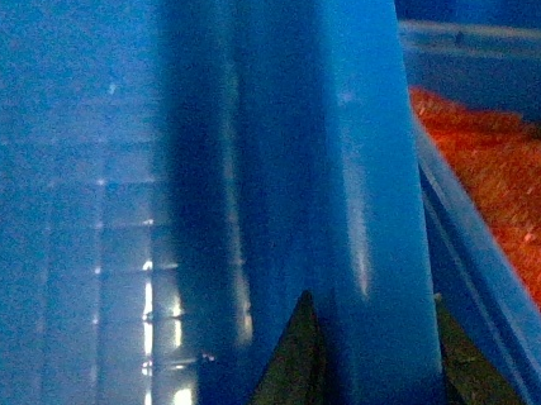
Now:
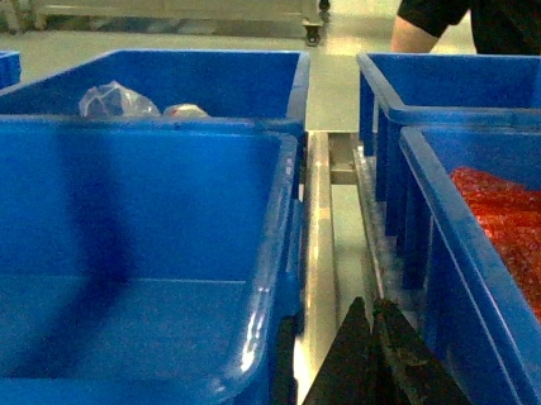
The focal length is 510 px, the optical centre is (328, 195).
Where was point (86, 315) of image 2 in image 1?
hidden
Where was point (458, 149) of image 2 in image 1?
[405, 67]
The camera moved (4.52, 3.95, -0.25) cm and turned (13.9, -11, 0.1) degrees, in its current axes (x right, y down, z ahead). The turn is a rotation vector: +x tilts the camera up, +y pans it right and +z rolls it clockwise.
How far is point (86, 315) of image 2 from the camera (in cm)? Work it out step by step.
In image 1: hidden, so can't triangulate
Depth ≈ 47.5 cm
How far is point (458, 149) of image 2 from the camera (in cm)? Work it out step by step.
In image 1: (405, 67)
Lens distortion: small
Without the rotation = (405, 67) rotated by (-13.9, 11, -0.1) degrees = (506, 190)
Disparity in x = 506 − 458 = 48 px
Pixels from centre = 506 − 328 = 178 px
Depth = (focal length × move right − pixels from centre × move ahead) ÷ disparity = (510 × 4.52 − 178 × (-0.25)) ÷ 48 = (2305.2 − (-44.5)) ÷ 48 = 2349.7 ÷ 48 = 49.0 cm
